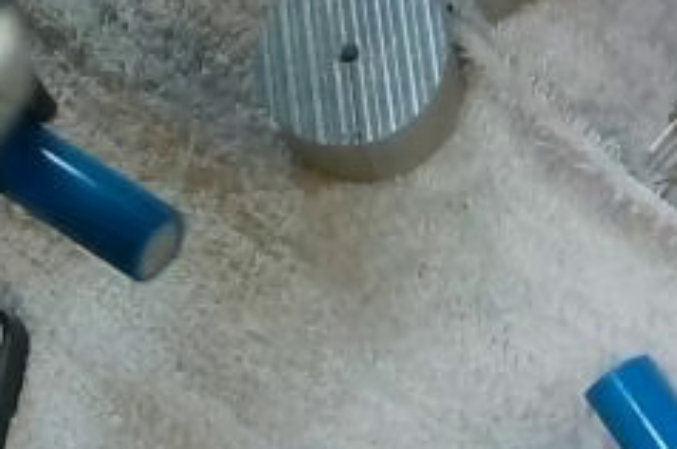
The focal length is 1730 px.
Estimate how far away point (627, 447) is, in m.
0.411
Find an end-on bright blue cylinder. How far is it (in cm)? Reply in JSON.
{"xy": [75, 194], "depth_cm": 36.6}
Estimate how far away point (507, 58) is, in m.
0.447
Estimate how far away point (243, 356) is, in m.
0.449
